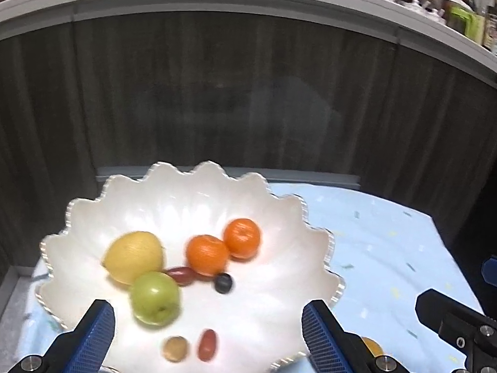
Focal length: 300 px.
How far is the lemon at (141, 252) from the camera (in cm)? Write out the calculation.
Physical size ≈ 6.0 cm
Endpoints: (106, 269), (161, 243)
Size in the image = sqrt((161 - 106)^2 + (269 - 243)^2) = 61 px
Depth = focal length * physical size / size in the image = 300 * 6.0 / 61 = 29.5 cm
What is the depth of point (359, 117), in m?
0.507
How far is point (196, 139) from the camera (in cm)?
55.3
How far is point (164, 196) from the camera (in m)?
0.368
